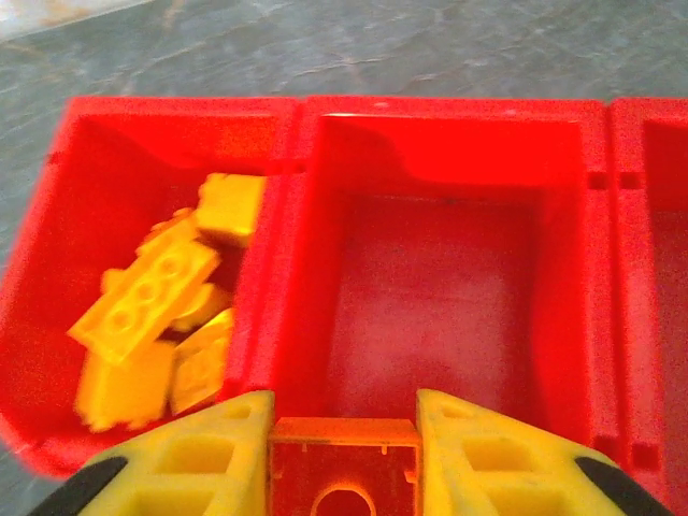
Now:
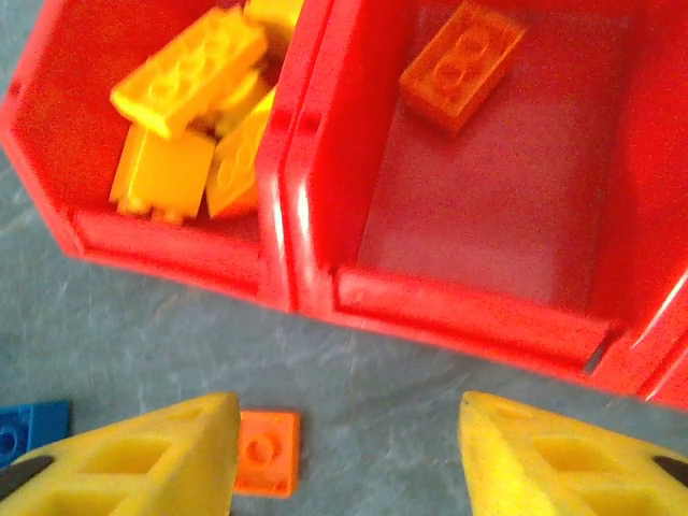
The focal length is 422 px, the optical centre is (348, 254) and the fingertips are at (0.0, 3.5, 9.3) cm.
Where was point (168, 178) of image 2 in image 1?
[131, 395]
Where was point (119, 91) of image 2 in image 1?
[78, 325]
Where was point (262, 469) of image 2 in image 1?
out of view
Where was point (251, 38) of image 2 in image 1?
[203, 259]
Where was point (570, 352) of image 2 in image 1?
out of view
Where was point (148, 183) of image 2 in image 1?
[113, 403]
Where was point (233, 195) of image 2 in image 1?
[195, 398]
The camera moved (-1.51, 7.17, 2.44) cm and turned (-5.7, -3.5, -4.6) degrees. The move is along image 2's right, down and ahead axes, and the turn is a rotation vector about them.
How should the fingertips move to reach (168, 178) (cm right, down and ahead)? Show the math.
Match in image 1: (131, 395)
Lens distortion: small
Corrected for the turn = (131, 395) rotated by (5.7, 3.5, 4.6) degrees = (159, 331)
Parallax in y = 331 − 178 = 153 px
Pixels from centre = 331 − 254 = 77 px
Depth = (focal length × move down − pixels from centre × move ahead) ÷ parallax = (422 × 7.17 − 77 × 2.44) ÷ 153 = (3025.74 − 187.88) ÷ 153 = 2837.86 ÷ 153 = 18.5 cm
Right of the camera = (x − centre x) × depth ÷ focal length = (168 − 348) × 18.5 ÷ 422 = -7.9 cm
Down from the camera = (y − centre y) × depth ÷ focal length = (178 − 254) × 18.5 ÷ 422 = -3.3 cm
Offset = (right, down, depth) − fingertips = (-7.9, -3.3, 18.5) − (0.0, 3.5, 9.3) = (-7.9, -6.8, 9.2) cm
Between the fingers? no
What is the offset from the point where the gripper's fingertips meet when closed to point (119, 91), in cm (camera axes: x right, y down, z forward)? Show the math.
Match in image 1: (78, 325)
Lens distortion: small
Corrected for the turn = (78, 325) rotated by (5.7, 3.5, 4.6) degrees = (112, 261)
Parallax in y = 261 − 91 = 170 px
Pixels from centre = 261 − 254 = 7 px
Depth = (focal length × move down − pixels from centre × move ahead) ÷ parallax = (422 × 7.17 − 7 × 2.44) ÷ 170 = (3025.74 − 17.08) ÷ 170 = 3008.66 ÷ 170 = 17.7 cm
Right of the camera = (x − centre x) × depth ÷ focal length = (119 − 348) × 17.7 ÷ 422 = -9.6 cm
Down from the camera = (y − centre y) × depth ÷ focal length = (91 − 254) × 17.7 ÷ 422 = -6.8 cm
Offset = (right, down, depth) − fingertips = (-9.6, -6.8, 17.7) − (0.0, 3.5, 9.3) = (-9.6, -10.3, 8.4) cm
Between the fingers? no
